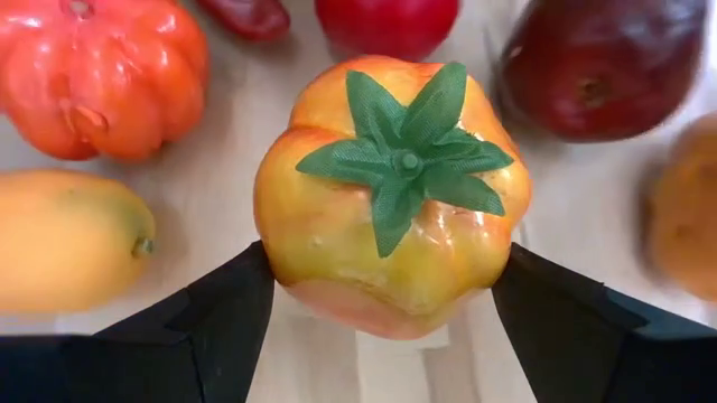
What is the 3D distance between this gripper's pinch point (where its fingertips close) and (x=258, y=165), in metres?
0.10

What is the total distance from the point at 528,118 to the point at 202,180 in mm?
157

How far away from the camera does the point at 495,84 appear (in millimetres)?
197

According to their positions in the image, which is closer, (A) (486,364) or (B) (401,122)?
(B) (401,122)

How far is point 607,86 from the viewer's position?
140 mm

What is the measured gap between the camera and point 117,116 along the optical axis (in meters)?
0.13

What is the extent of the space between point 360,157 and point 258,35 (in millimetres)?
116

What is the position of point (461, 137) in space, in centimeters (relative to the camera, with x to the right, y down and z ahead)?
(2.5, -1.5, 8.6)

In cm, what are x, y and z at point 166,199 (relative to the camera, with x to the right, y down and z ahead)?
(-9.2, 0.0, 17.6)

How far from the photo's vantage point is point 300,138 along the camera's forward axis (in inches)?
3.52

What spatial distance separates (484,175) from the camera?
0.09 metres

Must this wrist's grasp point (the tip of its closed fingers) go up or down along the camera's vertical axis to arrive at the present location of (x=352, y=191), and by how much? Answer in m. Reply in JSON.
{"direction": "up", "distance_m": 0.020}

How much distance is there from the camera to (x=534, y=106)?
0.16 meters

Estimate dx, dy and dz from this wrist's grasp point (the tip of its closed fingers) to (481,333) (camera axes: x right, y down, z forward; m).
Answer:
(0.049, 0.045, 0.063)

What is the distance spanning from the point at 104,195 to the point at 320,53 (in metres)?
0.12

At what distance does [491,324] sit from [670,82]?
123 millimetres

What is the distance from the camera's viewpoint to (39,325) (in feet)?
0.53

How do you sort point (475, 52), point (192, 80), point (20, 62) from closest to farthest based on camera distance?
1. point (20, 62)
2. point (192, 80)
3. point (475, 52)

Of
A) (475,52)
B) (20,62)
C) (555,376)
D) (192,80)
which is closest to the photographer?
(555,376)

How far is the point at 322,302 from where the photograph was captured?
91 millimetres

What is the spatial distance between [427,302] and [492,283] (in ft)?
0.07

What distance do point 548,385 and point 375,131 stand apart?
0.07 metres

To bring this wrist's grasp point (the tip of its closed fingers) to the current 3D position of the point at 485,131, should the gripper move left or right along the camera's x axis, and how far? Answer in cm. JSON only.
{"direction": "right", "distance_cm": 2.1}

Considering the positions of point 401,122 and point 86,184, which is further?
point 86,184

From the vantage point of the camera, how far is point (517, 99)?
163 millimetres

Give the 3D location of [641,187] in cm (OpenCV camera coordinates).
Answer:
(15.1, -0.6, 19.1)
